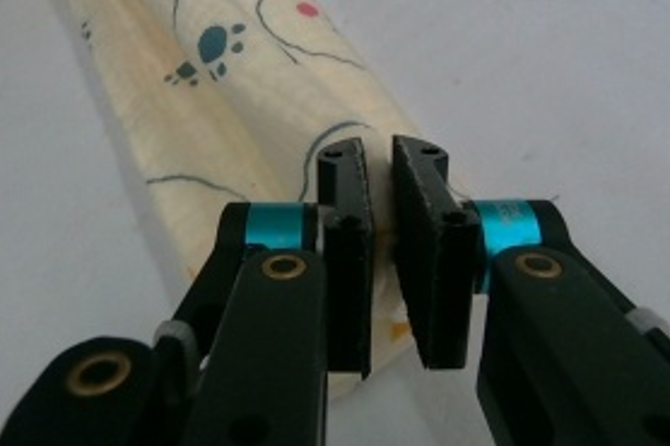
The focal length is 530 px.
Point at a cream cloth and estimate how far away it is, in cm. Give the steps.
Location: (239, 83)
Opposite edges: (133, 151), (354, 53)
Apparent size = sqrt((354 - 133)^2 + (151 - 53)^2) = 242 px
Actual size ≈ 8.0 cm
Distance from the camera = focal length * actual size / apparent size = 530 * 8.0 / 242 = 17.5 cm
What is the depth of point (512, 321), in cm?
6.4
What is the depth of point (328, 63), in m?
0.162
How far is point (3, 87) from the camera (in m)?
0.216
